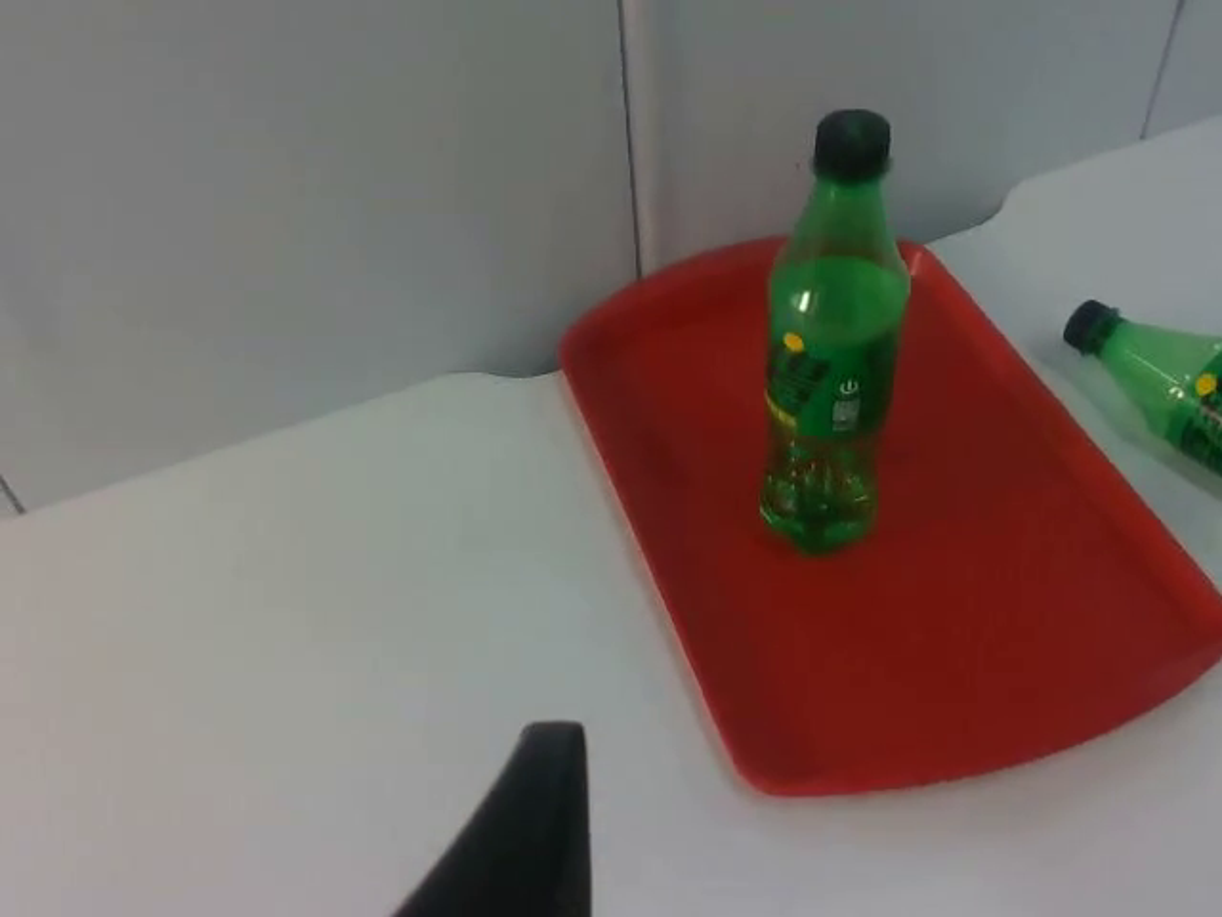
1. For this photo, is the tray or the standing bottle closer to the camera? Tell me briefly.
Looks like the standing bottle.
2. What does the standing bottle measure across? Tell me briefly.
I'd put it at 0.056 meters.
